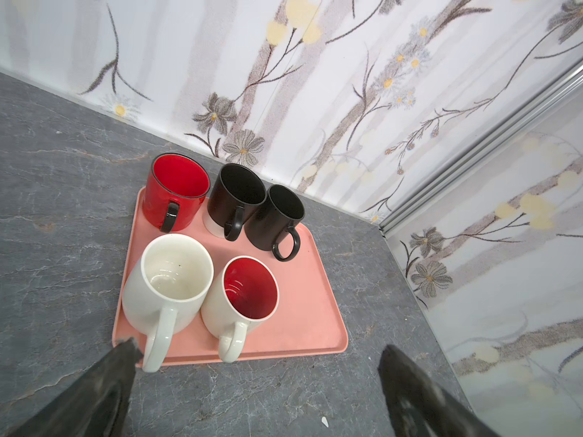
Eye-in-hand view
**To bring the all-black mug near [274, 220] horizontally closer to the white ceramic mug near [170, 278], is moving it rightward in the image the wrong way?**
Yes

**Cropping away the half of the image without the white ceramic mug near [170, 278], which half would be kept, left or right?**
Left

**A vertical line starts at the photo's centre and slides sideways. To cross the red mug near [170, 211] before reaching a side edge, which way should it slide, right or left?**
Left

